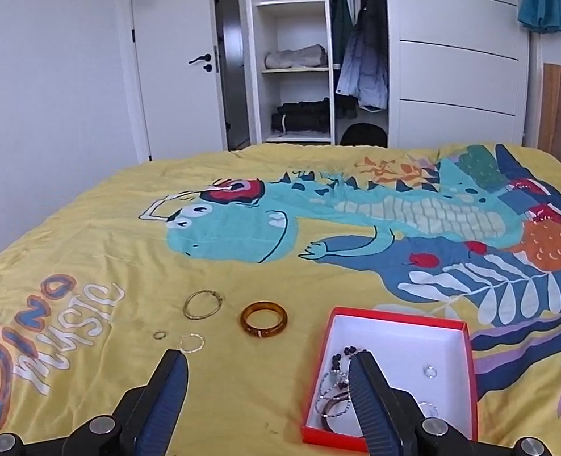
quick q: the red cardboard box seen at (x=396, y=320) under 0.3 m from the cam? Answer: no
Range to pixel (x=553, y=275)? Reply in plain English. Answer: Looks like 0.53 m.
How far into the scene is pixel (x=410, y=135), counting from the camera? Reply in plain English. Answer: About 1.62 m from the camera.
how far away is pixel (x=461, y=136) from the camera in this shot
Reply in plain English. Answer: It's about 1.56 m away.
